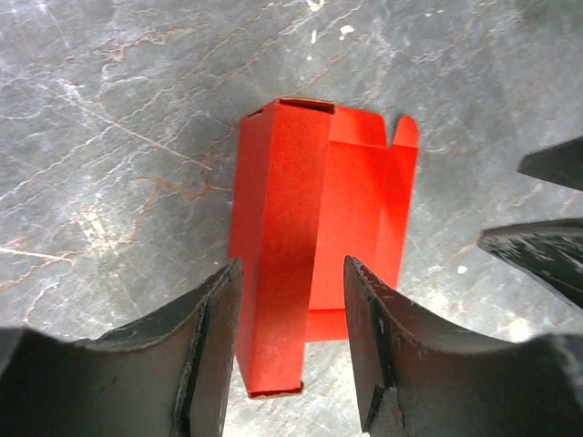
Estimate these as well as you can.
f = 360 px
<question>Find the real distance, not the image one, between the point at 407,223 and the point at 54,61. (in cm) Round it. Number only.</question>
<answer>24</answer>
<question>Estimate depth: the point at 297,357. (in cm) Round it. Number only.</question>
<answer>16</answer>
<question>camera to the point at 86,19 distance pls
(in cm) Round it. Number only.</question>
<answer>18</answer>
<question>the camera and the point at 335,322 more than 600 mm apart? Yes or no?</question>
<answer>No.</answer>
